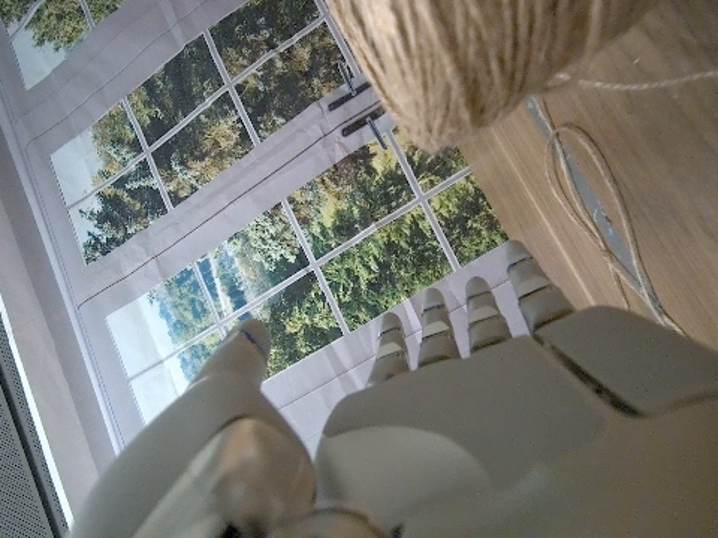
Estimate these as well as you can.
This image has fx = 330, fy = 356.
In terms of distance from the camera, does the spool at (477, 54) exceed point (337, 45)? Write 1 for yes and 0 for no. 0
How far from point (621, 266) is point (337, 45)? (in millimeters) 524 mm
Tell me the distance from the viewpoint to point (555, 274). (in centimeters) 36.8 cm
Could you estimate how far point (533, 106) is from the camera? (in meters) 0.244 m
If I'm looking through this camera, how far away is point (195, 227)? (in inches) 24.0 in
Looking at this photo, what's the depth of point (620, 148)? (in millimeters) 178 mm
